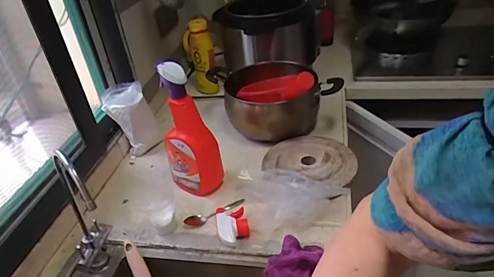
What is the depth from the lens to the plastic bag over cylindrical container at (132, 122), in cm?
98.3
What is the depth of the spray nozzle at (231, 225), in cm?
73.5
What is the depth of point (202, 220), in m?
0.78
